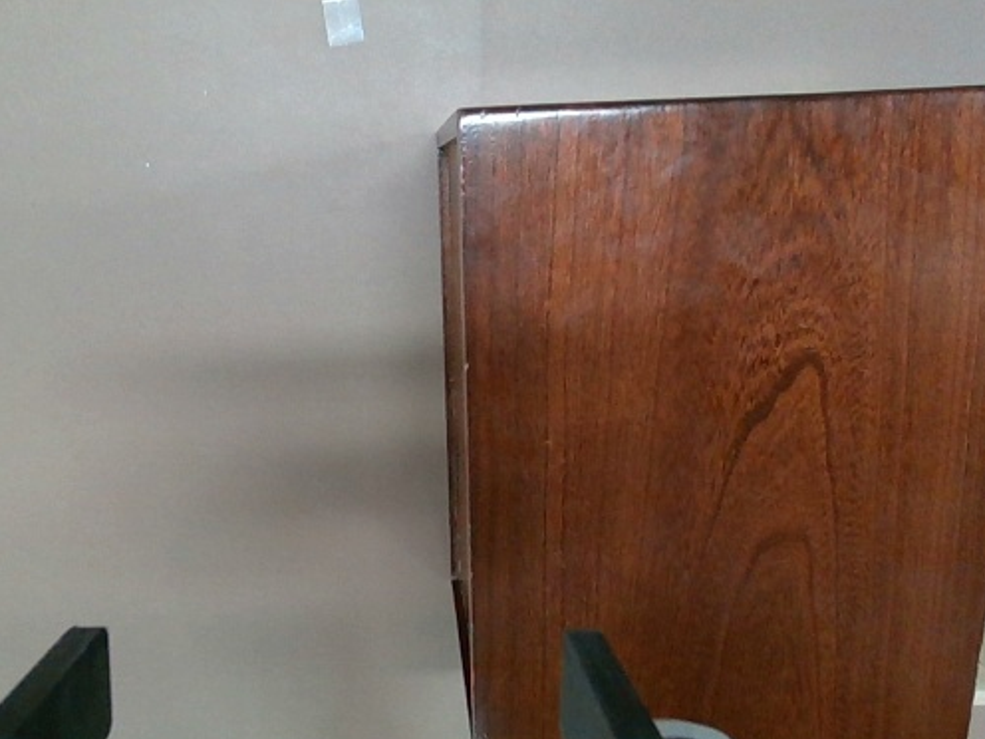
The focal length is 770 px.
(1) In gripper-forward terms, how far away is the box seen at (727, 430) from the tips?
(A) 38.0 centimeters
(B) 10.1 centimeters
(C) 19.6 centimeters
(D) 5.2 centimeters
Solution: C
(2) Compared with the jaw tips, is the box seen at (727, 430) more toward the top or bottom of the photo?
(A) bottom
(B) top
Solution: B
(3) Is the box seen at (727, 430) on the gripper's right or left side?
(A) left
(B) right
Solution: B
